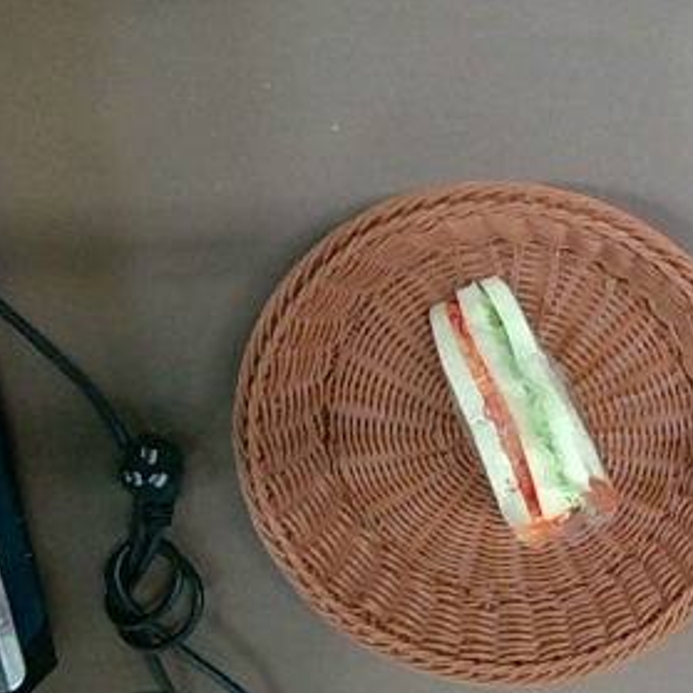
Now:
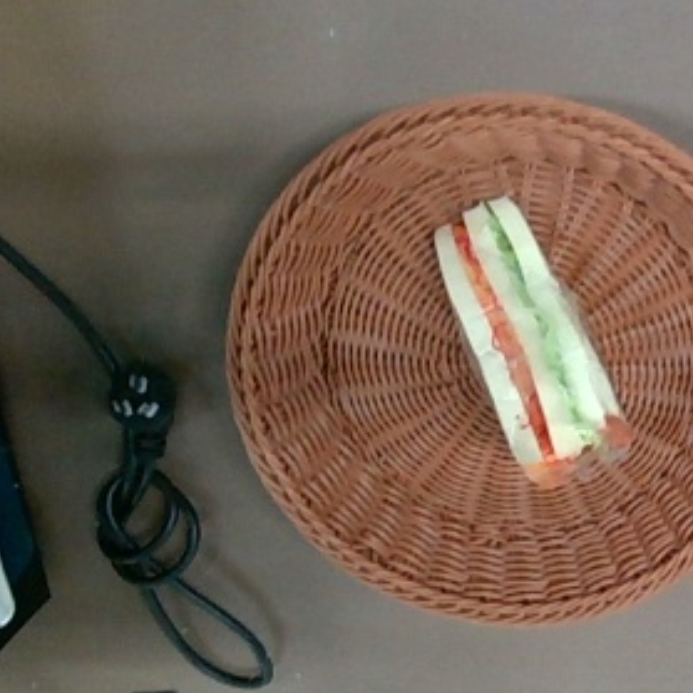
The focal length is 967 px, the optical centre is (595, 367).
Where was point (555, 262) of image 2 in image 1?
[542, 336]
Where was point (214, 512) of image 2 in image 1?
[218, 579]
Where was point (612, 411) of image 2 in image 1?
[596, 474]
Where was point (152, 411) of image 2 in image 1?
[161, 480]
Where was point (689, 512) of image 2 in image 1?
[674, 573]
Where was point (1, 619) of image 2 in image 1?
[11, 683]
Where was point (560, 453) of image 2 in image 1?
[547, 515]
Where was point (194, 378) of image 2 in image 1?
[202, 450]
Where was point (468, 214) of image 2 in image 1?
[461, 292]
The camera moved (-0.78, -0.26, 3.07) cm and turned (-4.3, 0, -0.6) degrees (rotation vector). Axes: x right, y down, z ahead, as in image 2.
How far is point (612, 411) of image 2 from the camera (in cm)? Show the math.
In image 1: (596, 474)
Lens distortion: small
Corrected for the turn = (596, 474) rotated by (4.3, 0, 0.6) degrees = (595, 401)
Shift in x = 595 - 612 = -17 px
Pixels from centre = 595 - 595 = 0 px
Depth = (focal length · move right - pixels from centre · move ahead) / shift = (967 · (-0.78) - 0 · 3.07) / (-17) = (-754.26 - 0) / (-17) = -754.26 / (-17) = 44.4 cm
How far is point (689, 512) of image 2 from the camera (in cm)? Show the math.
In image 1: (674, 573)
Lens distortion: small
Corrected for the turn = (674, 573) rotated by (4.3, 0, 0.6) degrees = (671, 499)
Shift in x = 671 - 689 = -18 px
Pixels from centre = 671 - 595 = 76 px
Depth = (focal length · move right - pixels from centre · move ahead) / shift = (967 · (-0.78) - 76 · 3.07) / (-18) = (-754.26 - 233.32) / (-18) = -987.58 / (-18) = 54.9 cm
